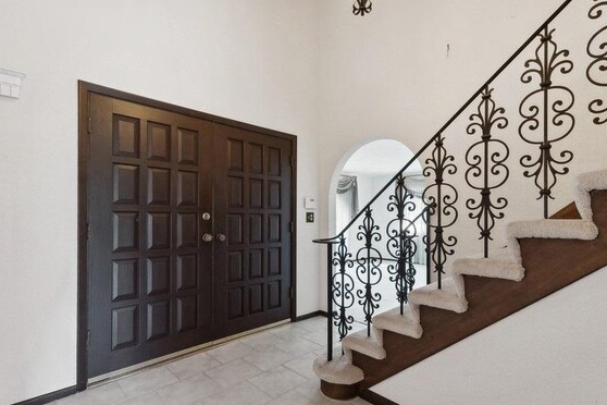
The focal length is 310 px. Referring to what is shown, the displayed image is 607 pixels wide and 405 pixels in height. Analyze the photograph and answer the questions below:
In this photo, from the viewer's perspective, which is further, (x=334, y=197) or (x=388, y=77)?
(x=334, y=197)

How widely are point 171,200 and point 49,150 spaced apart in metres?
0.85

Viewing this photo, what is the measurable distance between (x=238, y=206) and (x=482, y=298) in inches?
90.5

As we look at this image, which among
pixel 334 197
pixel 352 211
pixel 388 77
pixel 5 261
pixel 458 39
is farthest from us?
pixel 352 211

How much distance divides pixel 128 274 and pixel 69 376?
2.46 ft

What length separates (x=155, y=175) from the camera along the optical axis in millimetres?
2627

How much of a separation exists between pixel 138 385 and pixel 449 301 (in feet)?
7.45

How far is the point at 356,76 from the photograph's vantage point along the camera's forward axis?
3.47 metres

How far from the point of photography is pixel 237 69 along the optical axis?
319cm

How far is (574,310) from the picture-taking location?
124 centimetres

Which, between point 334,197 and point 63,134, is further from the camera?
point 334,197

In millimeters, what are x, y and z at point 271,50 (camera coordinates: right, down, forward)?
(-345, -1669, 3469)

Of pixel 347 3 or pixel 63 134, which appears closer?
pixel 63 134

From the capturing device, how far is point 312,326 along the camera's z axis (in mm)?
3455

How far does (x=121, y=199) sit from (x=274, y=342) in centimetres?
188

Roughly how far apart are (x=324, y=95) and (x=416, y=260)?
6126 mm

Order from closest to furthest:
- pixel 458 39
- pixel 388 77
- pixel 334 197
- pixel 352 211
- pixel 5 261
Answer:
pixel 5 261, pixel 458 39, pixel 388 77, pixel 334 197, pixel 352 211

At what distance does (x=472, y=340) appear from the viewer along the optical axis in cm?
155

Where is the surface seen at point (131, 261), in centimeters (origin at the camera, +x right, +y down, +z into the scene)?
(-136, 47, 251)

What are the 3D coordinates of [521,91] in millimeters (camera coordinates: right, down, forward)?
(1692, -854, 2345)

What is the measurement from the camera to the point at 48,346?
2.15m

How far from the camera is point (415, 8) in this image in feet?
9.73

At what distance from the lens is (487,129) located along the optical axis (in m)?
1.54
